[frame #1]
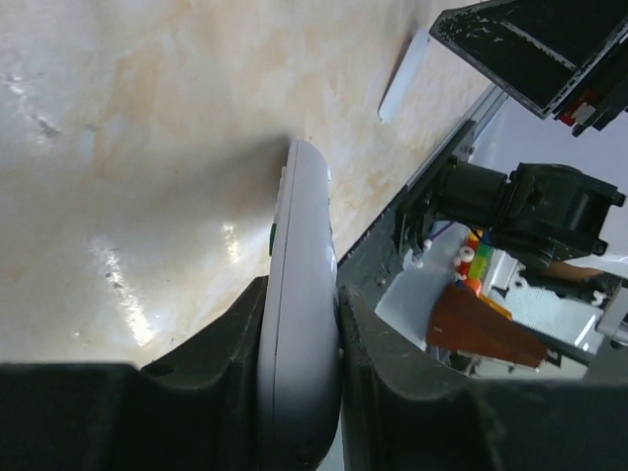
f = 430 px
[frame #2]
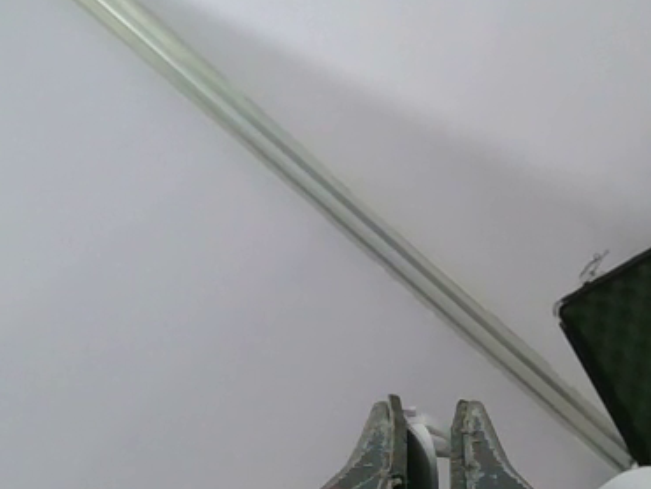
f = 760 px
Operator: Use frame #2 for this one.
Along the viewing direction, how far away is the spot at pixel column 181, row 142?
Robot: 854 mm
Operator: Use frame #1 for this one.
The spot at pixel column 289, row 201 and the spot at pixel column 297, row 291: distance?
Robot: 47 mm
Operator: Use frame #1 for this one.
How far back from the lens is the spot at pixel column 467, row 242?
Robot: 847 mm
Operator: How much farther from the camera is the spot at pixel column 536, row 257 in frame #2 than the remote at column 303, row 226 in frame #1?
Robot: 633 mm
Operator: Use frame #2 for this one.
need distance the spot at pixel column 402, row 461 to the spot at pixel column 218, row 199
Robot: 747 mm
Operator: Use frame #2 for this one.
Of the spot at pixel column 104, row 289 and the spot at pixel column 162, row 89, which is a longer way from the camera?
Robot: the spot at pixel column 162, row 89
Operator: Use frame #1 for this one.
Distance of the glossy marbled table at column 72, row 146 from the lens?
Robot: 112 mm
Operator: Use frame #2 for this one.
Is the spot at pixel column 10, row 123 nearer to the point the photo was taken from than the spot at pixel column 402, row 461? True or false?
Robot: false
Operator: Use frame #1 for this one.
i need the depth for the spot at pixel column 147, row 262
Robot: 152 mm
